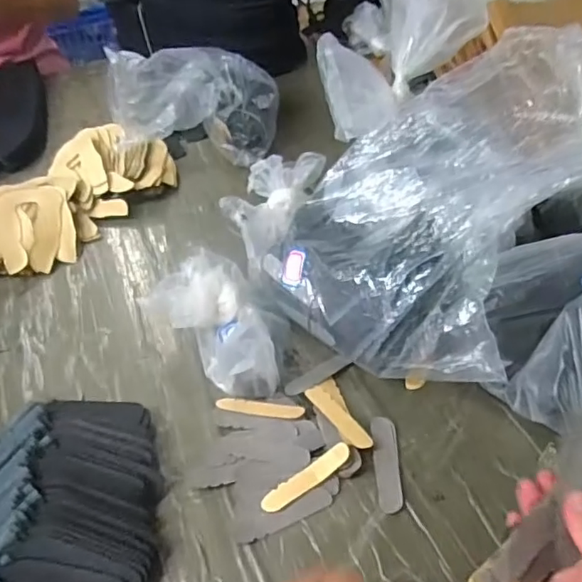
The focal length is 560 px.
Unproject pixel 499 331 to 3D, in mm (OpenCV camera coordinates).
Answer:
(175, 34, 468)

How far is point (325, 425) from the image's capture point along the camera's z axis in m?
0.491

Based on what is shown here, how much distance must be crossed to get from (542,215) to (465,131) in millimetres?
160

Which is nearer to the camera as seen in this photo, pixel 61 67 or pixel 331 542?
pixel 331 542

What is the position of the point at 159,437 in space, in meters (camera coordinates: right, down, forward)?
(-0.122, 0.136, 0.518)

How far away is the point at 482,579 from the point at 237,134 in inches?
23.46

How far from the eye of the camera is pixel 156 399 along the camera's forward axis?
547 millimetres

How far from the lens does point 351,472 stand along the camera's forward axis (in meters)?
0.463

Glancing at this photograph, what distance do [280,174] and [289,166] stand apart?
0.024 metres

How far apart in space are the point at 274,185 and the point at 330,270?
205 mm

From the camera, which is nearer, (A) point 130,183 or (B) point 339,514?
(B) point 339,514

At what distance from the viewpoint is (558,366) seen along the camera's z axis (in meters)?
0.439

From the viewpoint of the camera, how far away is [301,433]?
1.608 ft

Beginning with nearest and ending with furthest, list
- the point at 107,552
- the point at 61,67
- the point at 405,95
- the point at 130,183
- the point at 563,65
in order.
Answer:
the point at 107,552 < the point at 563,65 < the point at 405,95 < the point at 130,183 < the point at 61,67

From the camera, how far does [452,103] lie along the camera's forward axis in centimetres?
54.5

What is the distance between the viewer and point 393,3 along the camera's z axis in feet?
1.993

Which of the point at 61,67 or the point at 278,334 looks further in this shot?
the point at 61,67

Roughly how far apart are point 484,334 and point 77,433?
362mm

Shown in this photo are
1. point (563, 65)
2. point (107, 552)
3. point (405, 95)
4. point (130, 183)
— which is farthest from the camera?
point (130, 183)

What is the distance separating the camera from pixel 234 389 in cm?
52.9

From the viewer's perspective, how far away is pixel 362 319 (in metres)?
0.491

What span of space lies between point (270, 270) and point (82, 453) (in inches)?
9.51

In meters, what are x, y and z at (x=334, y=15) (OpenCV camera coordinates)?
(0.087, -0.546, 1.108)
